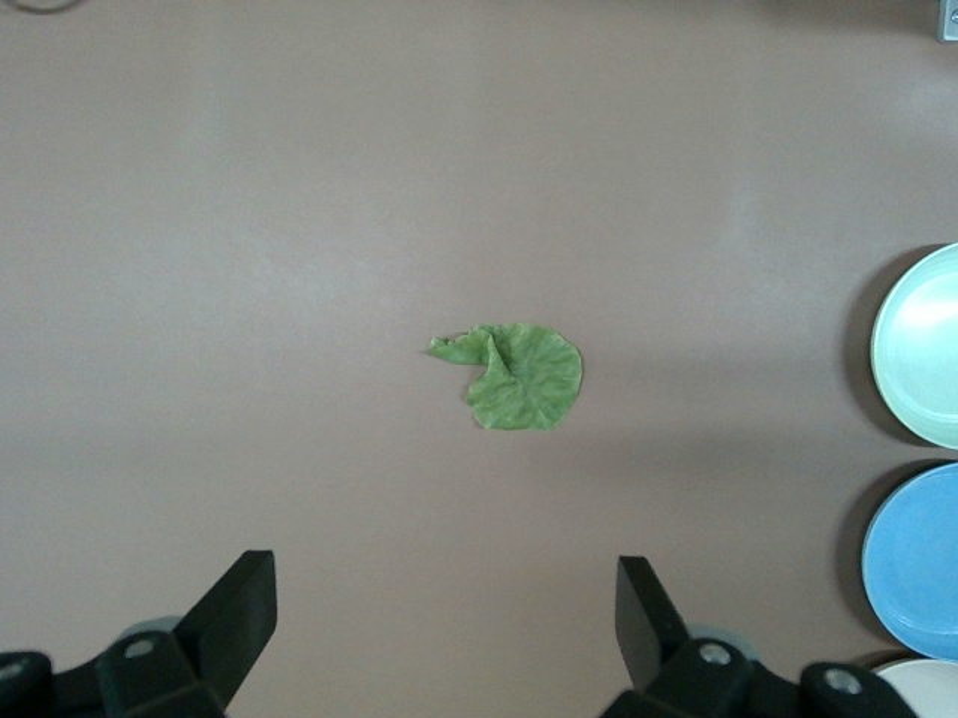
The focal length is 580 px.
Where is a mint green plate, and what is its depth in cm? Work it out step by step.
Location: (916, 325)
Endpoints: (914, 265), (914, 431)
Size in the image = 431 - 265 = 166 px
Actual size ~ 15.7 cm
Depth = focal length * actual size / size in the image = 580 * 15.7 / 166 = 54.9 cm
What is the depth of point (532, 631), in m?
0.58
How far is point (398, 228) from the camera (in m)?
0.56
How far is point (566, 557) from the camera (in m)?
0.58
